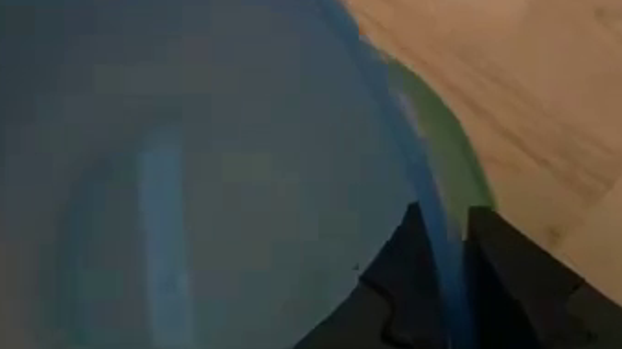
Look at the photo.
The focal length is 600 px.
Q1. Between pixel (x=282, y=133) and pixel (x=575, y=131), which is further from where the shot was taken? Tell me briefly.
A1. Pixel (x=575, y=131), by depth.

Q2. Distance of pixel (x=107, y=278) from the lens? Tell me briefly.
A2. 6.7 inches or so.

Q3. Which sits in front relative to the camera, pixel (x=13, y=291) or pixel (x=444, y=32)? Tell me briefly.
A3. Pixel (x=13, y=291).

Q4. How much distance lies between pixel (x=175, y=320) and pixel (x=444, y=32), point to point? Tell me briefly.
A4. The distance is about 6.7 inches.

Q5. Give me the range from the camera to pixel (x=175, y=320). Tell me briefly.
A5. Its depth is about 6.4 inches.

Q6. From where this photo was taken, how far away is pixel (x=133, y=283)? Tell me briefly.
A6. It's roughly 6.6 inches from the lens.

